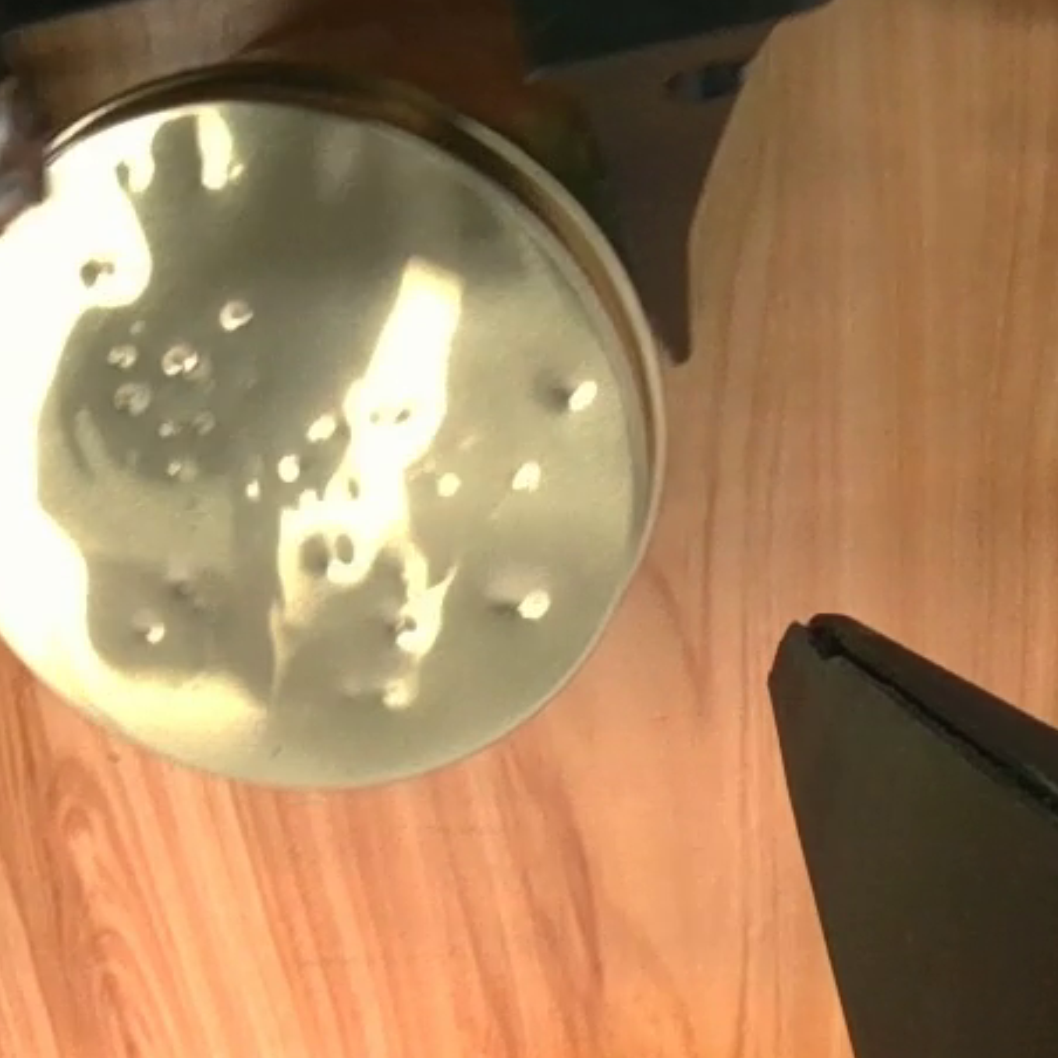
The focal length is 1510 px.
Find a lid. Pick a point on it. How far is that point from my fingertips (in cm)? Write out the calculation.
Where the fingertips would meet: pixel (335, 652), depth ~ 14.9 cm
Lid: pixel (286, 434), depth ~ 16.1 cm
Ahead = object depth - fingertip depth = 16.1 - 14.9 = 1.2 cm
Right of the fingertips ~ -0.5 cm
Down from the fingertips ~ -2.2 cm
Total distance = sqrt(ahead**2 + right**2 + down**2) = sqrt(1.2**2 + (-0.5)**2 + (-2.2)**2) = 2.6 cm
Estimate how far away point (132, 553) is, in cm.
17.0
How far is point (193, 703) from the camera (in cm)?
17.7
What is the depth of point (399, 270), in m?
0.152
